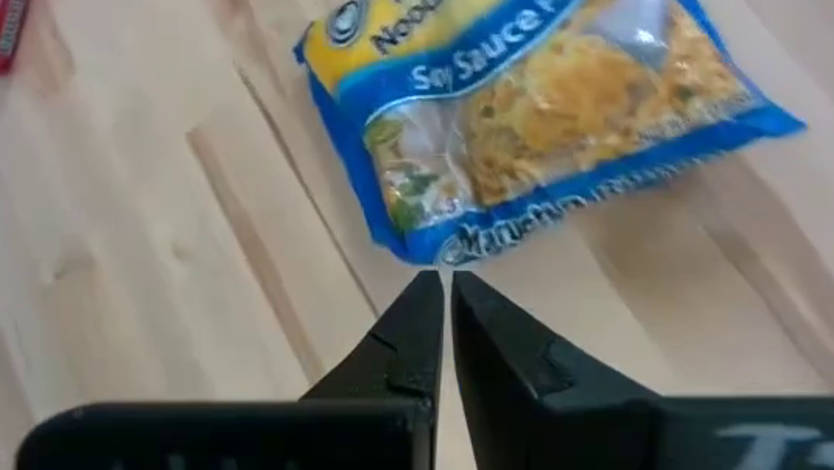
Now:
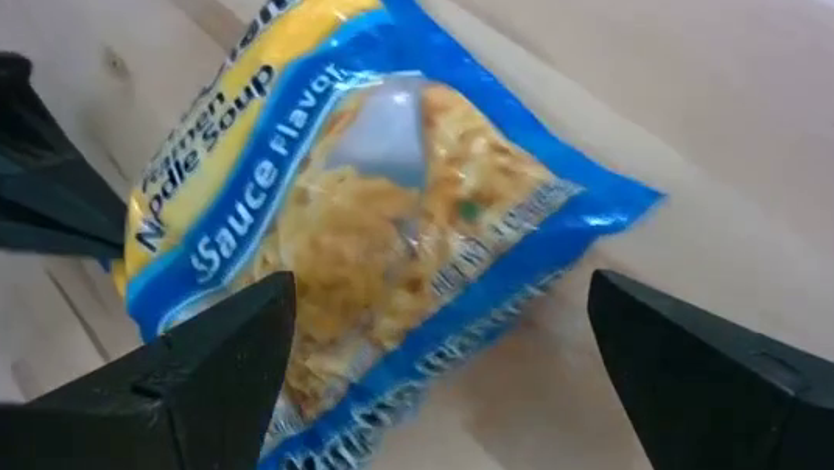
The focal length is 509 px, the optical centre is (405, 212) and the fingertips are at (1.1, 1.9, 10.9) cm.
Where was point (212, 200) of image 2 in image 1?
[470, 25]
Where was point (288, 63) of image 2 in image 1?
out of view
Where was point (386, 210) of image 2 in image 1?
[625, 76]
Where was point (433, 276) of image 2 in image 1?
[640, 129]
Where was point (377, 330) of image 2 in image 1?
[582, 154]
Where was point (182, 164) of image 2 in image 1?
out of view
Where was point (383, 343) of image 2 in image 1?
[580, 165]
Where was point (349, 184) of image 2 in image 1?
[599, 49]
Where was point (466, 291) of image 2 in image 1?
[658, 146]
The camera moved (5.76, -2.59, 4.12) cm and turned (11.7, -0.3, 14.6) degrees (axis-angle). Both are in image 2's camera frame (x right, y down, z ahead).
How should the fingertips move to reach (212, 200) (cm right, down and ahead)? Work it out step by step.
In image 1: (470, 25)
Lens distortion: small
With the camera's turn undone = (470, 25) rotated by (-11.7, 0.3, -14.6) degrees = (435, 125)
Parallax in x = 435 - 212 = 223 px
Pixels from centre = 435 - 405 = 30 px
Depth = (focal length * move right - pixels from centre * move ahead) / parallax = (509 * 5.76 - 30 * 4.12) / 223 = (2931.84 - 123.6) / 223 = 2808.24 / 223 = 12.6 cm
Right of the camera = (x - centre x) * depth / focal length = (212 - 405) * 12.6 / 509 = -4.8 cm
Down from the camera = (y - centre y) * depth / focal length = (200 - 212) * 12.6 / 509 = -0.3 cm
Offset = (right, down, depth) - fingertips = (-4.8, -0.3, 12.6) - (1.1, 1.9, 10.9) = (-5.9, -2.2, 1.7) cm
If I closed now, would that point be between the fingertips? no
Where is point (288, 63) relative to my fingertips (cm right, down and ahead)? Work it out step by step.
In image 1: out of view, so can't triangulate
Estimated depth: about 12.9 cm
Right of the camera = (x - centre x) * depth / focal length = (288 - 405) * 12.9 / 509 = -3.0 cm
Down from the camera = (y - centre y) * depth / focal length = (63 - 212) * 12.9 / 509 = -3.8 cm
Offset = (right, down, depth) - fingertips = (-3.0, -3.8, 12.9) - (1.1, 1.9, 10.9) = (-4.1, -5.7, 2.0) cm
If I closed now, would that point be between the fingertips? no
